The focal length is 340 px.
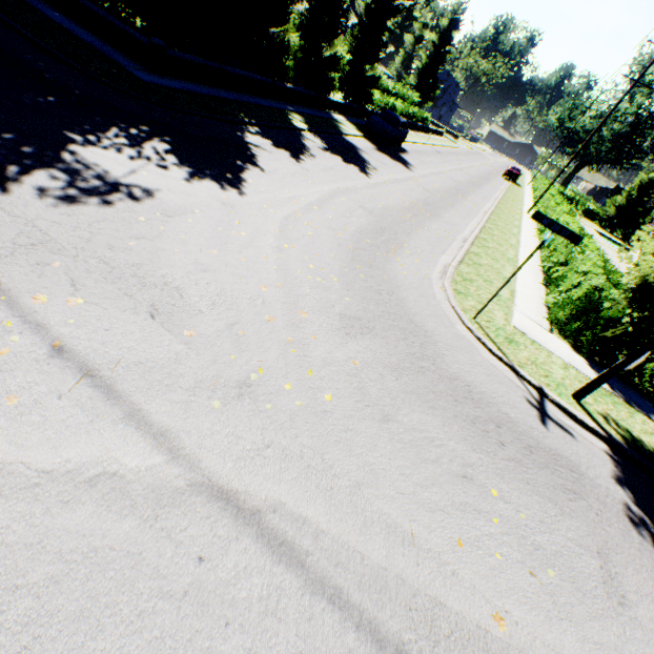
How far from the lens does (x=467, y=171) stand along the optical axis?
1220 inches

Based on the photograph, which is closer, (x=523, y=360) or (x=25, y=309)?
(x=25, y=309)

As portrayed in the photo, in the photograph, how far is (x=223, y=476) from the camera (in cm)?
313

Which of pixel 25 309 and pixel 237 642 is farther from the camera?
pixel 25 309

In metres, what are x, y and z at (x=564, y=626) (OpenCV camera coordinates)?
(2.43, 3.07, 3.43)

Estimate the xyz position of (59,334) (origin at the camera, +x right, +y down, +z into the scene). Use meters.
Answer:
(-2.77, 0.08, 3.49)

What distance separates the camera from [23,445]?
2.69m

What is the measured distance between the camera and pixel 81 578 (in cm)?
229

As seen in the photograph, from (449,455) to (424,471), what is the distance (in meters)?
0.57

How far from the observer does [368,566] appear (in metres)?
3.08

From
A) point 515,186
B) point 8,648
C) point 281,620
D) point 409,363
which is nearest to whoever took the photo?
point 8,648

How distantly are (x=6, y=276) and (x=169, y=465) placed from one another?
290 cm

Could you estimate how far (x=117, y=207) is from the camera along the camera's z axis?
5466 millimetres

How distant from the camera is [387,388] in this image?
4.95 m

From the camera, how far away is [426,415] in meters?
4.86

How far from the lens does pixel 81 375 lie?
3277 mm

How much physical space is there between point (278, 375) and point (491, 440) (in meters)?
3.38

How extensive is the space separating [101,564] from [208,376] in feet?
6.10

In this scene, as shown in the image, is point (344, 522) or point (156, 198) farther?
point (156, 198)

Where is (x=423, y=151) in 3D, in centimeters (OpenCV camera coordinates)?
(807, -1468, 2824)

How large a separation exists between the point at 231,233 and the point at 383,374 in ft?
12.5

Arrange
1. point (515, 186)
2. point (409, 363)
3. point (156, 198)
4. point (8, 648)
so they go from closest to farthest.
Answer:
1. point (8, 648)
2. point (409, 363)
3. point (156, 198)
4. point (515, 186)

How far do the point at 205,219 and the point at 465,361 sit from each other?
5.59 meters
